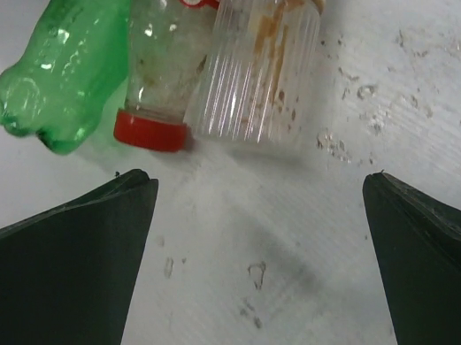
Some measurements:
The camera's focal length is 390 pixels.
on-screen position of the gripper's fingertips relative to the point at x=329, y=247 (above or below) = above
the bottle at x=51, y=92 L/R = left
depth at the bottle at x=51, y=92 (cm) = 22.1
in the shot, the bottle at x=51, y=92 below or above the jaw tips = above
